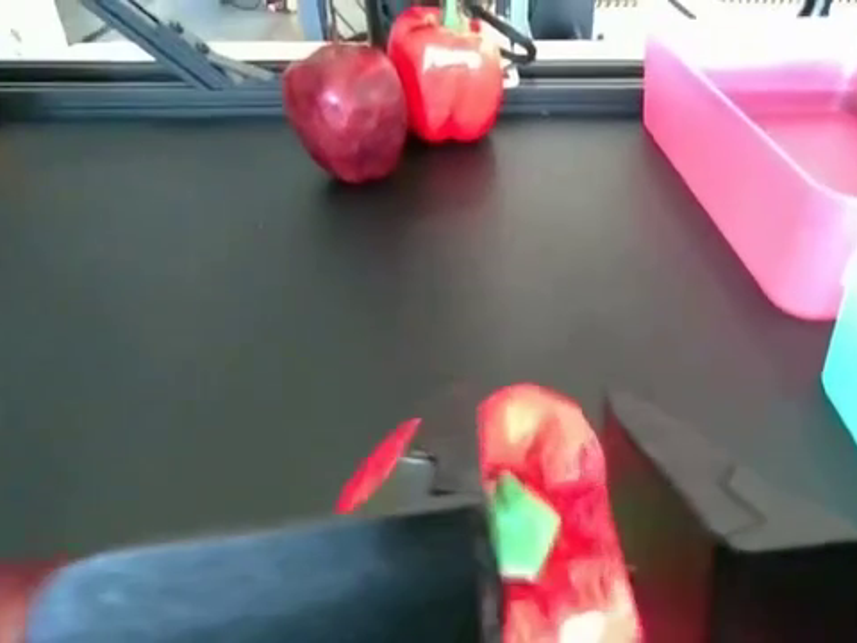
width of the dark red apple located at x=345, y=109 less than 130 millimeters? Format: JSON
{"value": true}
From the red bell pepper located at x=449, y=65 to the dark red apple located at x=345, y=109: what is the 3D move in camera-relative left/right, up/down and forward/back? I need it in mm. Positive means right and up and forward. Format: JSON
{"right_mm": -52, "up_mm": -44, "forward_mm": -44}
